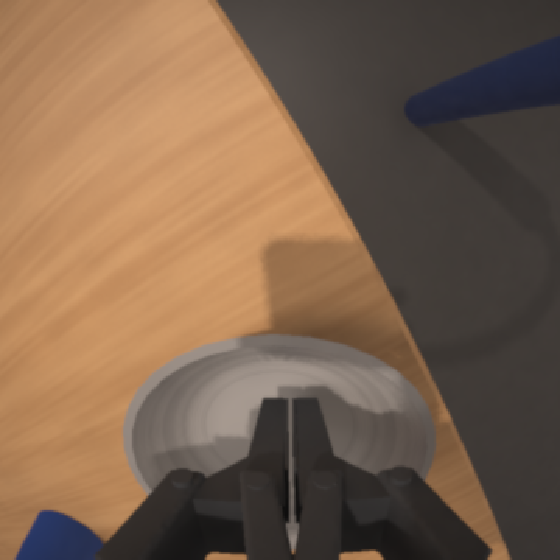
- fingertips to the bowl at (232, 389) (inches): 1
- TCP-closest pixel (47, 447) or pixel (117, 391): pixel (117, 391)
